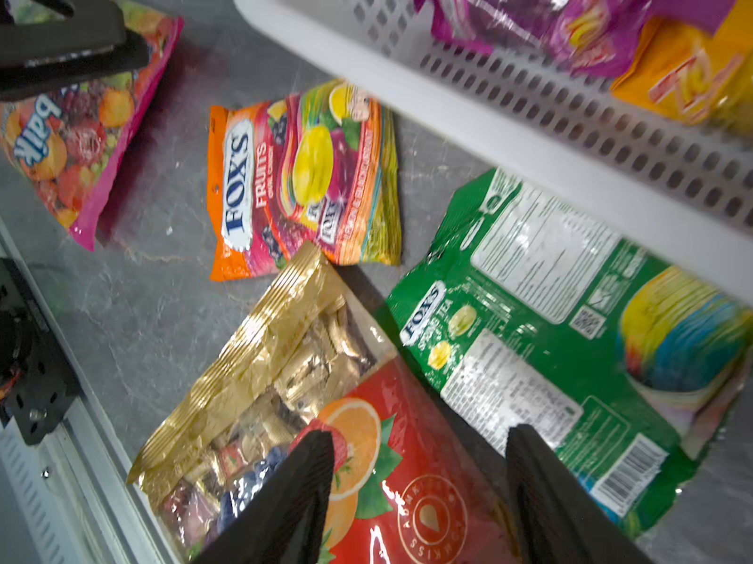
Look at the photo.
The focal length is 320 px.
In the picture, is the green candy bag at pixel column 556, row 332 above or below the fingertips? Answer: Above.
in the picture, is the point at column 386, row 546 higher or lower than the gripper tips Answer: Lower.
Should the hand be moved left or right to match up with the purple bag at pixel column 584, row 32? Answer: Right.
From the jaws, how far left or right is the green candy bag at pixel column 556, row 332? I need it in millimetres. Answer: 70 millimetres to the right.
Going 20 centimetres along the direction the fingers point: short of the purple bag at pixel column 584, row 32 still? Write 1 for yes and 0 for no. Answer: 0
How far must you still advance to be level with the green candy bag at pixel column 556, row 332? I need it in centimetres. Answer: 7.3 centimetres.
